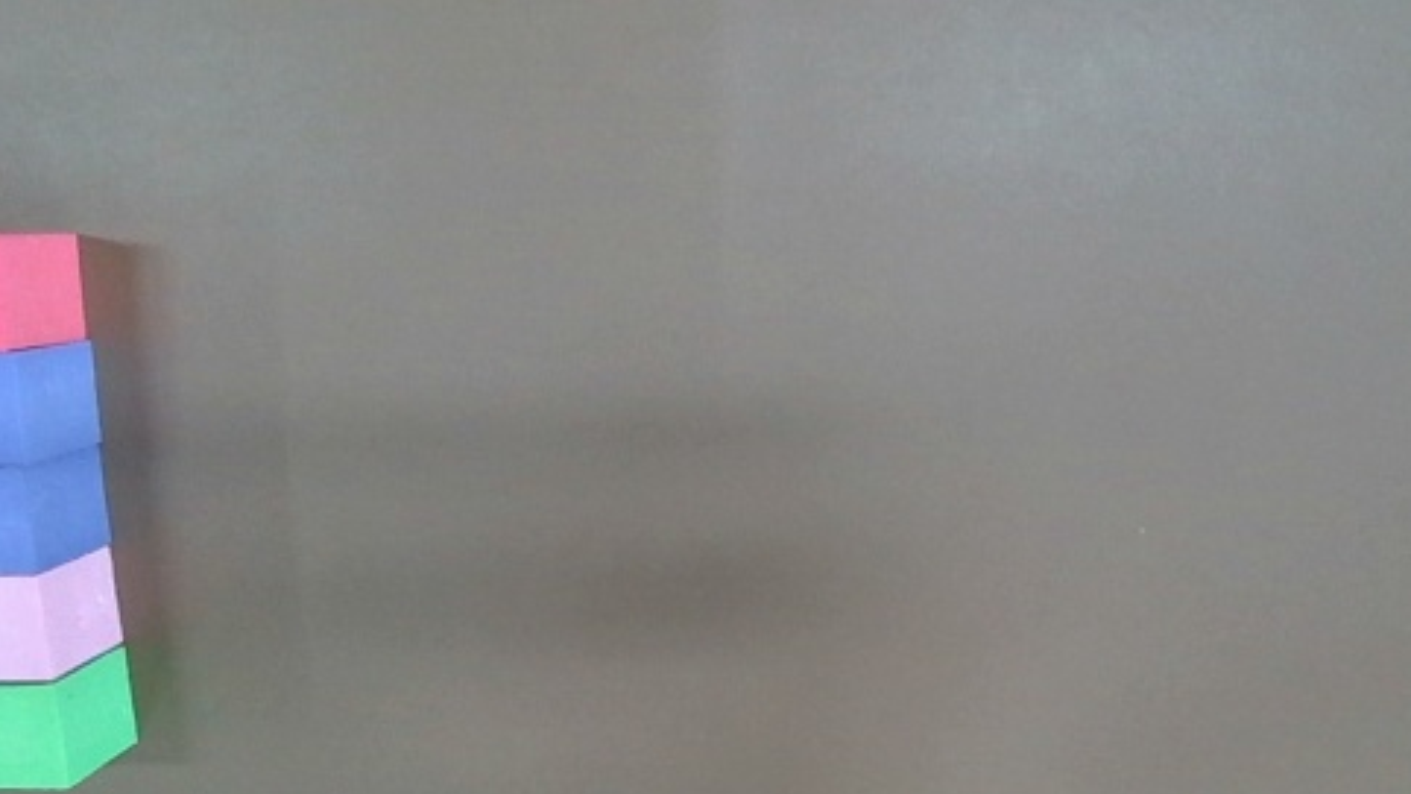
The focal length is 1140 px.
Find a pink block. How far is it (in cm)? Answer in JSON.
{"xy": [1, 625], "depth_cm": 60.2}
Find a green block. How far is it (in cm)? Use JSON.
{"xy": [21, 733], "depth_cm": 61.4}
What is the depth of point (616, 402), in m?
0.642
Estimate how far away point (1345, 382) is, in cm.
63.5
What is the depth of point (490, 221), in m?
0.625
